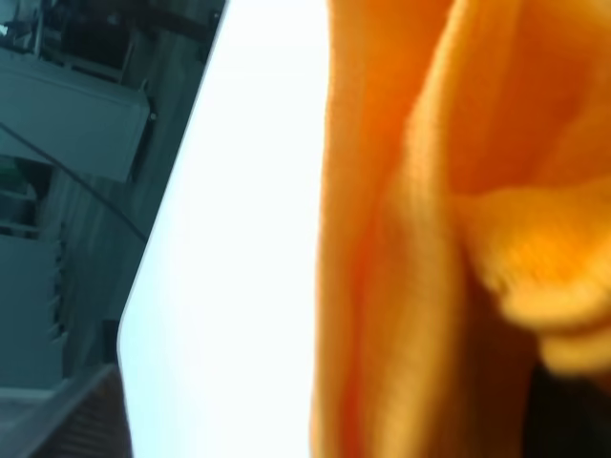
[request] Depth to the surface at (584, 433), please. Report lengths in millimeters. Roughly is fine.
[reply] 89
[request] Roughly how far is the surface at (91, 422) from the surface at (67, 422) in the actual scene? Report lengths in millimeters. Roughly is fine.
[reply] 4
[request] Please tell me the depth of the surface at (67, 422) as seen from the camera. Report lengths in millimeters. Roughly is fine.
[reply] 93
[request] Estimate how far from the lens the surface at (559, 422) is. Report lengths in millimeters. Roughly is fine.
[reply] 96
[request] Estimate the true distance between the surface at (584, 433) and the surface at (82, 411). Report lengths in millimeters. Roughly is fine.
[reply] 79
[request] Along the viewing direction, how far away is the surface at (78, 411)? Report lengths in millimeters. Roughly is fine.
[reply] 96
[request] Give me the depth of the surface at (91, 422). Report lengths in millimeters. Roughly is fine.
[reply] 95
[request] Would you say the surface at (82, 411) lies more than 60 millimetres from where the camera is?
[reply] yes
